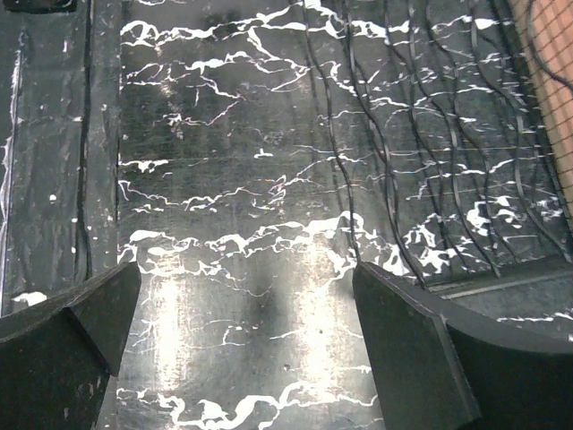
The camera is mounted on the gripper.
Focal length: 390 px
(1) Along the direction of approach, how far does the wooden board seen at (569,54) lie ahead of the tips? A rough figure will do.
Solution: 0.23 m
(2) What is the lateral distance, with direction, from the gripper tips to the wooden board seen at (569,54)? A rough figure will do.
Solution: right 0.27 m
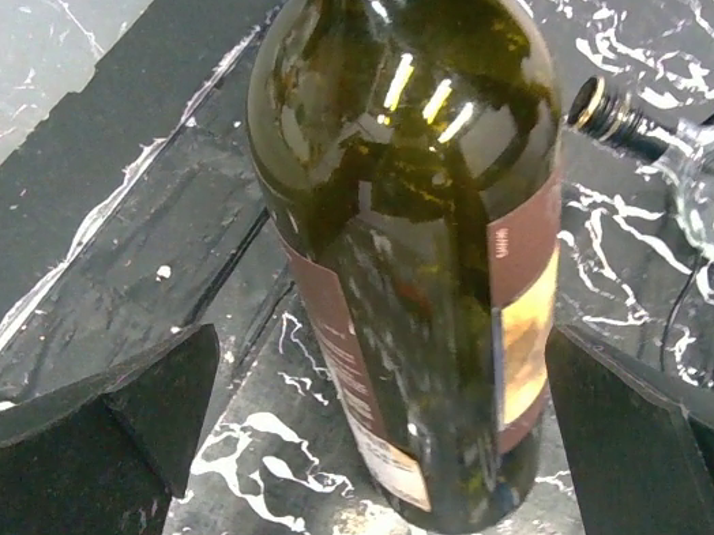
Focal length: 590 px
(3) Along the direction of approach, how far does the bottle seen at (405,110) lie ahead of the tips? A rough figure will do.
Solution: 0.01 m
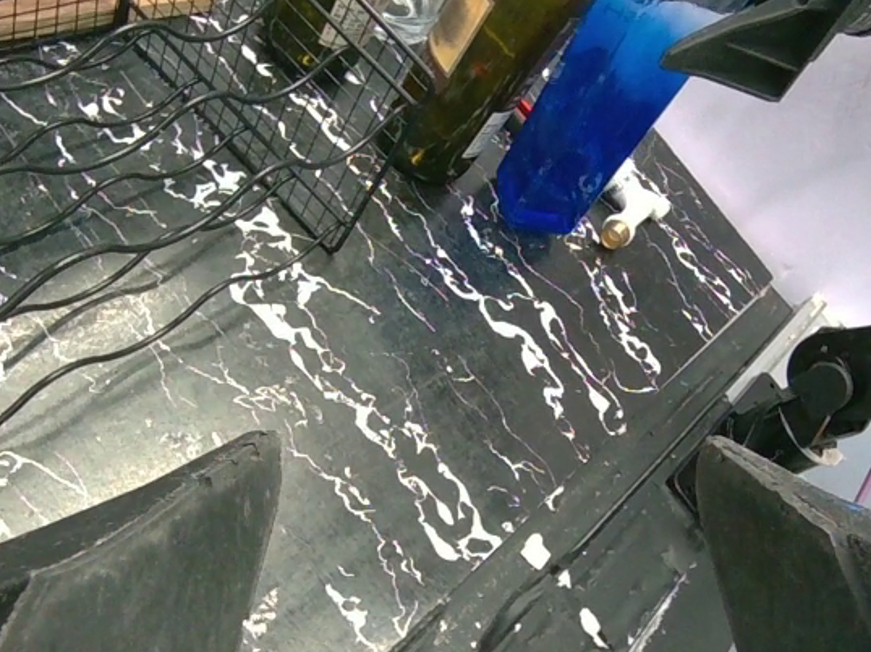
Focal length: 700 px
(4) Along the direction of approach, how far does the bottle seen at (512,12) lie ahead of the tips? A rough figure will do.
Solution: 0.34 m
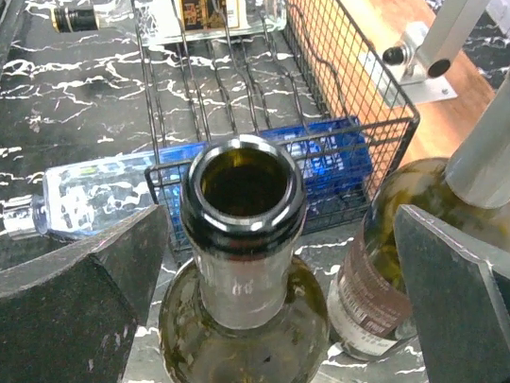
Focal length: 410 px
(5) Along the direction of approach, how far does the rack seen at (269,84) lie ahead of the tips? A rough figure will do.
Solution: 0.33 m
